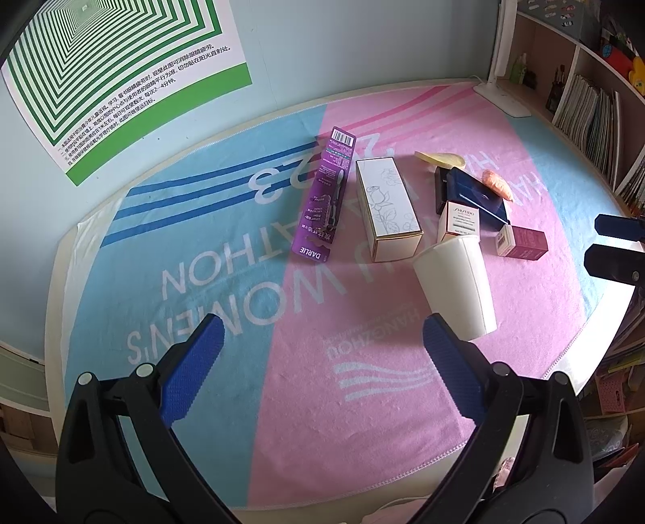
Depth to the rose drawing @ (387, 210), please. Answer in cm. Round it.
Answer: About 23 cm from the camera.
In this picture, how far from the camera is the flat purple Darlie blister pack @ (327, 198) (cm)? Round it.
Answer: The flat purple Darlie blister pack @ (327, 198) sits about 28 cm away.
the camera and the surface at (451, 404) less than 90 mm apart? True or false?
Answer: false
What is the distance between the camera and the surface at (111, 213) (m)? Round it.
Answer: Approximately 0.38 m.
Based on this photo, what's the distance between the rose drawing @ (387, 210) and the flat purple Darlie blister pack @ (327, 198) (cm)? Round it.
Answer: Around 8 cm.
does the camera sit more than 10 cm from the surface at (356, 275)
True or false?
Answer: true
